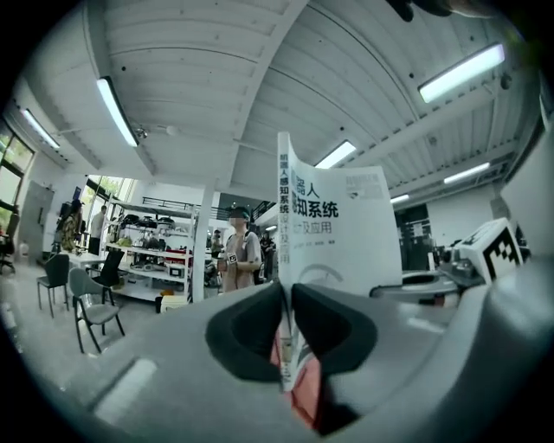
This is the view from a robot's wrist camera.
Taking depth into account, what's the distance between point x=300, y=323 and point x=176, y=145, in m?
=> about 2.842 m
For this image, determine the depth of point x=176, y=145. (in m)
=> about 1.738 m
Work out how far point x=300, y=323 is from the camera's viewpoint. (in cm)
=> about 9.2 cm
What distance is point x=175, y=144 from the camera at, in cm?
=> about 171.7 cm
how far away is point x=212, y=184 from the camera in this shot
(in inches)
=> about 110.1 in
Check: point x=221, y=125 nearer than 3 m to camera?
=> yes
